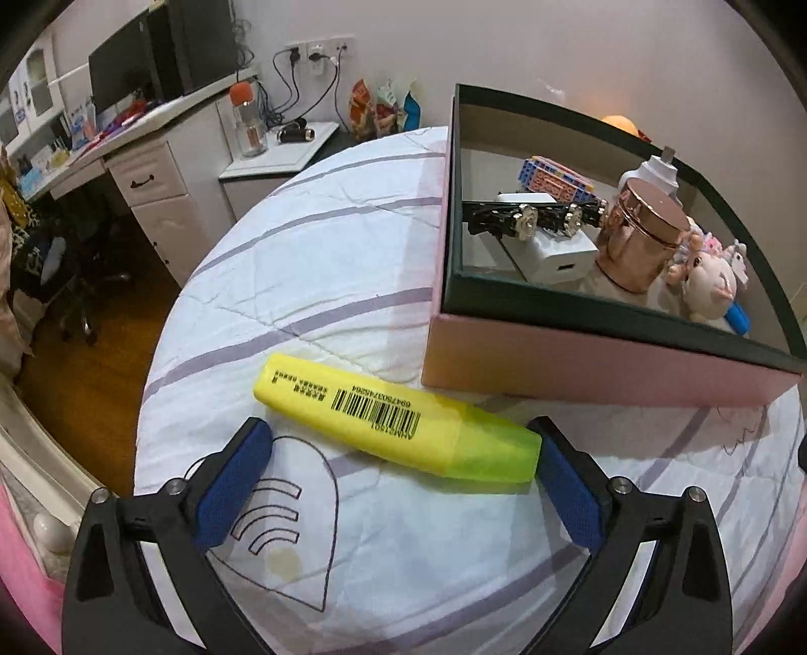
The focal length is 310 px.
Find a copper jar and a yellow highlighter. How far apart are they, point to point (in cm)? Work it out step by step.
Copper jar: at (645, 226), depth ≈ 11.1 cm
Yellow highlighter: at (424, 431), depth ≈ 9.3 cm
Gap across the image ≈ 14.3 cm
Depth gap = 11.1 − 9.3 = 1.8 cm
Total distance = √(gap across the image² + depth gap²) = √(14.3² + 1.8²) = 14.4 cm
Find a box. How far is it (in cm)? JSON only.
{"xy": [508, 335], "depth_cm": 8.2}
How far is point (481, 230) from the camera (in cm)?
12.0
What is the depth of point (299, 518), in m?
0.09
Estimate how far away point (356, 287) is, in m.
0.14
